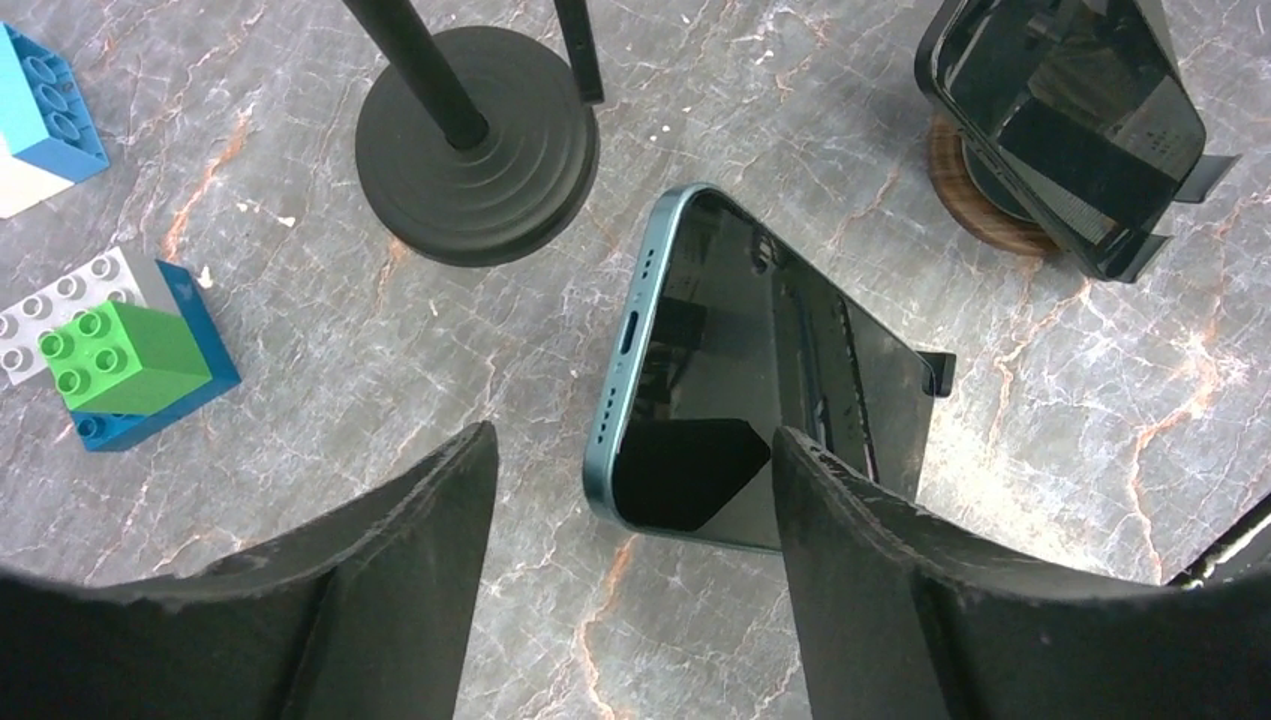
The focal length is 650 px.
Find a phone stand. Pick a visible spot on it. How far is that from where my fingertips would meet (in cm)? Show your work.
Where the fingertips would meet: pixel (637, 443), depth: about 14.9 cm
Phone stand: pixel (478, 134), depth: about 28.0 cm
Ahead = object depth - fingertip depth = 28.0 - 14.9 = 13.1 cm
Right of the fingertips: about -7.0 cm
Down from the fingertips: about -11.7 cm
Distance = sqrt(ahead^2 + right^2 + down^2) = sqrt(13.1^2 + (-7.0)^2 + (-11.7)^2) = 18.9 cm
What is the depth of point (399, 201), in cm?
29.1
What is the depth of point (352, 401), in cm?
29.5
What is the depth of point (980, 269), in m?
0.29
